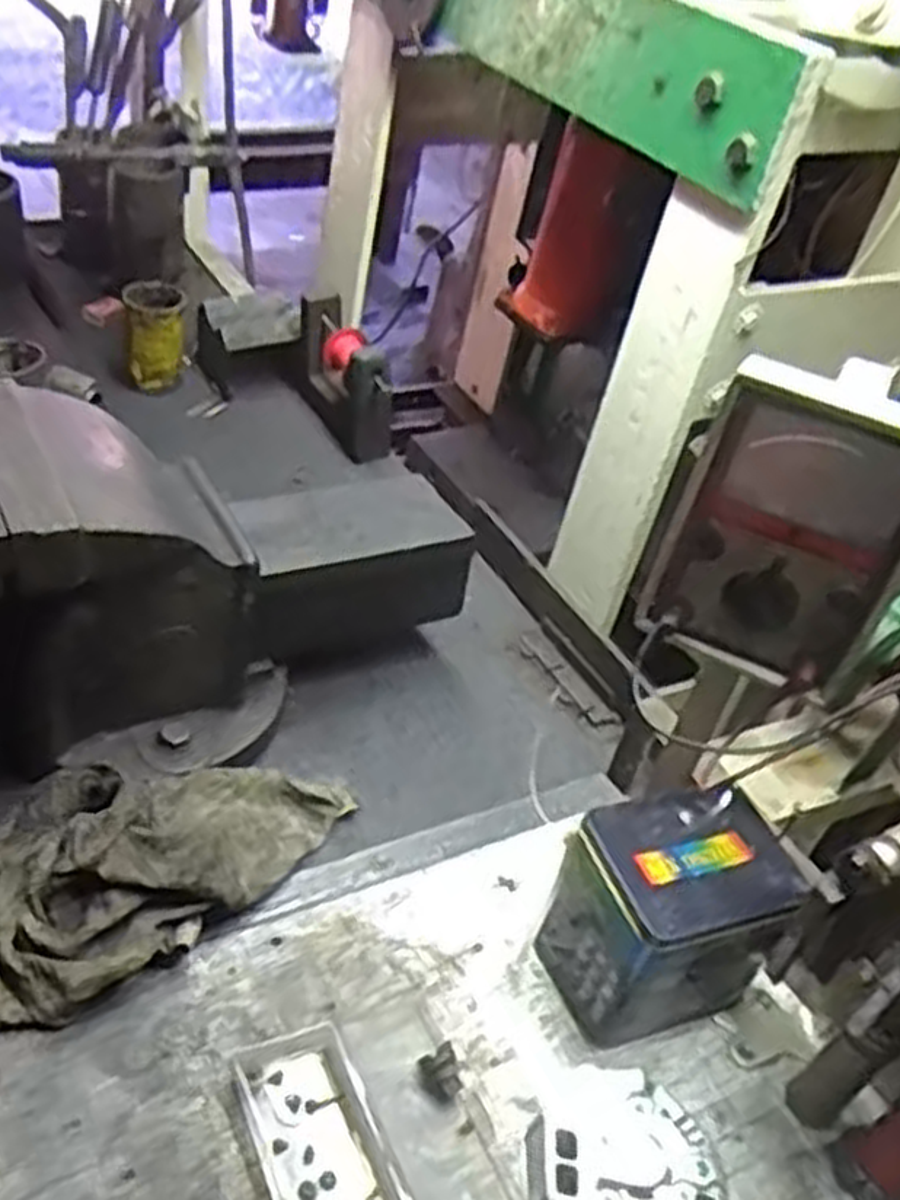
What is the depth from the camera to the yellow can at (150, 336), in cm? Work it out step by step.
Edge pixels: (152, 280), (161, 391)
Real size across the line of sight ~ 13.8 cm
Size in pixels = sqrt((161 - 152)**2 + (391 - 280)**2) = 111 px
Focal length ~ 1070 px
Distance from the camera = focal length * real size / size in pixels = 1070 * 13.8 / 111 = 133.0 cm
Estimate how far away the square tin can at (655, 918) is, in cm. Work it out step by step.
Edge pixels: (547, 909), (801, 907)
Real size across the line of sight ~ 16.8 cm
Size in pixels = sqrt((801 - 547)**2 + (909 - 907)**2) = 254 px
Distance from the camera = focal length * real size / size in pixels = 1070 * 16.8 / 254 = 70.8 cm
